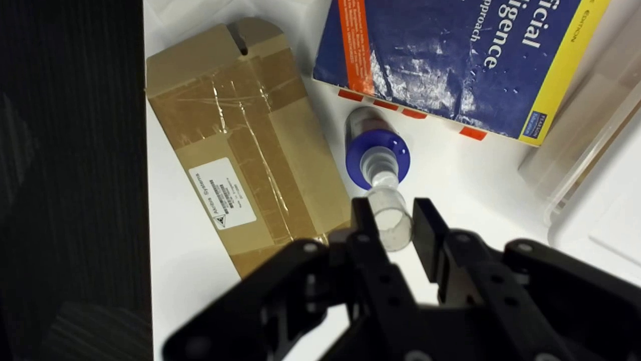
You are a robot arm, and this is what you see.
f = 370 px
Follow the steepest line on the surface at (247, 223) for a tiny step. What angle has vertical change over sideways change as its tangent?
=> 8 degrees
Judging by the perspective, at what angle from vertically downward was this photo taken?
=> 19 degrees
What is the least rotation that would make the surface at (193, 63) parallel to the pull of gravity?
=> 60 degrees
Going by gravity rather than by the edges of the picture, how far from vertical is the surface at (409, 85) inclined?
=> 89 degrees
